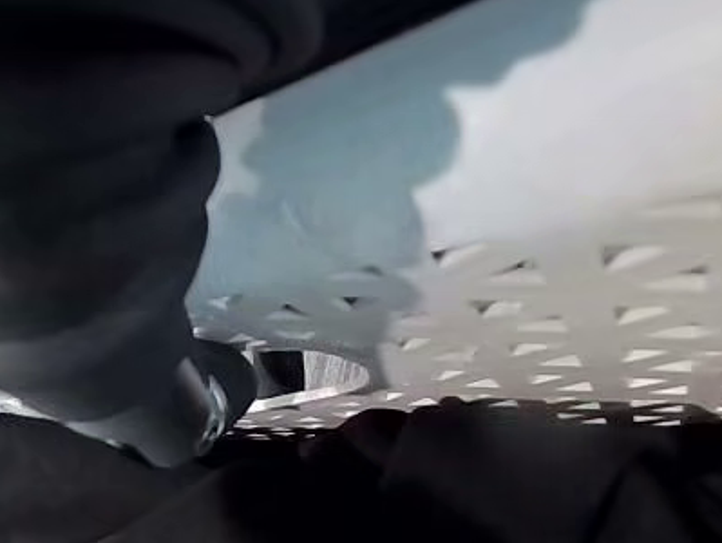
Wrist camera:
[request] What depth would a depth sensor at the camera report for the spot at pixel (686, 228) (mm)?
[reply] 70 millimetres
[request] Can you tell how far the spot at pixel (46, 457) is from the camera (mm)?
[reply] 163 millimetres
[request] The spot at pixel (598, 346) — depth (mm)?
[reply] 110 millimetres
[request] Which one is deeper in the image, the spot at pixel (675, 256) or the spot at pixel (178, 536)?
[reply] the spot at pixel (178, 536)
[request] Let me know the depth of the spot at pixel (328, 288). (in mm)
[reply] 93 millimetres
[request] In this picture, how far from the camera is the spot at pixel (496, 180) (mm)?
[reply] 66 millimetres
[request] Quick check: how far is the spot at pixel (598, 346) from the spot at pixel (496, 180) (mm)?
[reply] 60 millimetres
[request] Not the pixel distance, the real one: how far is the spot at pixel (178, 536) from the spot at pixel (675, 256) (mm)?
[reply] 124 millimetres
